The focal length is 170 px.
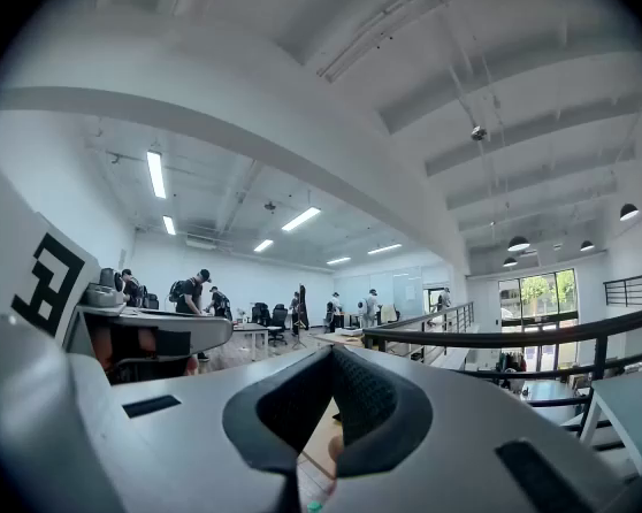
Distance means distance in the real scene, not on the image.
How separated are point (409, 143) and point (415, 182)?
746 millimetres

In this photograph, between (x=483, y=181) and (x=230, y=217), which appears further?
(x=230, y=217)

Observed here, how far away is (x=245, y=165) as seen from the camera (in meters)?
2.881

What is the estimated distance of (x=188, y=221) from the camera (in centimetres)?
486.8

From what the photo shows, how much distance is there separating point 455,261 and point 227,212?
6.316m

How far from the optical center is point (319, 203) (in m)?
4.371

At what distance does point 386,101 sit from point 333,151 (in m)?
1.555

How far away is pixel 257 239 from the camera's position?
631.8 centimetres

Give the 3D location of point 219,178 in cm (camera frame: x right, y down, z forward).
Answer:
(-211.9, -160.2, 318.5)

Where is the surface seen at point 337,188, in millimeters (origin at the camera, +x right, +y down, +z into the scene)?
(137, -585, 1419)

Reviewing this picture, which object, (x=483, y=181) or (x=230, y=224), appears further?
(x=230, y=224)

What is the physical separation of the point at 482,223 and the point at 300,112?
5.892 m

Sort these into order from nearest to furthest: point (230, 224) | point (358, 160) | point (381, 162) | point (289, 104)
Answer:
point (289, 104) < point (358, 160) < point (381, 162) < point (230, 224)

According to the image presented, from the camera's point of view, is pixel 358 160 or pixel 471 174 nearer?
pixel 358 160

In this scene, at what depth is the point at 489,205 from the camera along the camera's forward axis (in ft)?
11.247

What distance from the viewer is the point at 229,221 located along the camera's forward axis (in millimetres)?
4844

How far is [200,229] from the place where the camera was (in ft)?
17.281

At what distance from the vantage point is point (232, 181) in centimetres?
330.1

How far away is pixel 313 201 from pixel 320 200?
17.9 cm

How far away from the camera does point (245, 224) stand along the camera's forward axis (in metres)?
5.509

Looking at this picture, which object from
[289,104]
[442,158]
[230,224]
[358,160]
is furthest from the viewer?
[230,224]

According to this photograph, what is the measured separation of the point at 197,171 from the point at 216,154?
0.733 meters

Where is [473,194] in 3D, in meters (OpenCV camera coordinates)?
(3.844, -1.607, 3.356)
